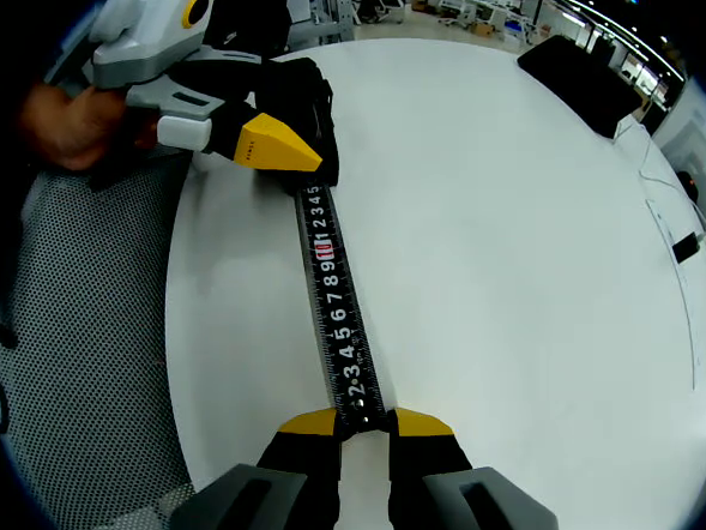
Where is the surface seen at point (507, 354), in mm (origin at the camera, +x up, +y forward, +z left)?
(-53, 126, -94)

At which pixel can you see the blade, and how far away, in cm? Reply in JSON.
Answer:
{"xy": [331, 290], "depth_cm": 12.8}

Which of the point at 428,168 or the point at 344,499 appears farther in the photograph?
the point at 428,168

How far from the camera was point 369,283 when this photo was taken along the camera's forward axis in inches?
5.96

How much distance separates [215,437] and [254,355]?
6.7 centimetres

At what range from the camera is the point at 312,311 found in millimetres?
142

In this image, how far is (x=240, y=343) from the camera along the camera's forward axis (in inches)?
5.64

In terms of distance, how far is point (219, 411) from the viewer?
0.13 m

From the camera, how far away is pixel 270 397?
12.9 centimetres

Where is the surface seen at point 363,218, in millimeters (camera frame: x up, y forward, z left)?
(31, 170, -7)

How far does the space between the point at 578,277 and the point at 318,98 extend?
0.23m

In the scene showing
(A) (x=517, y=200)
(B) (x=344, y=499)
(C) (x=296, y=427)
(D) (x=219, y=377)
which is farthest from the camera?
(A) (x=517, y=200)

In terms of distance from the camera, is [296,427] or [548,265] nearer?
[296,427]

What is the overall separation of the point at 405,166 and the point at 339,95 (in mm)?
136

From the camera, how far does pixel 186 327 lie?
15.0cm

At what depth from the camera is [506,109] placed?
22.0 cm

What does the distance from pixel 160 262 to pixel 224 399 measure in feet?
0.46

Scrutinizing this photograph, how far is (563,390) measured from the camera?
0.362 feet
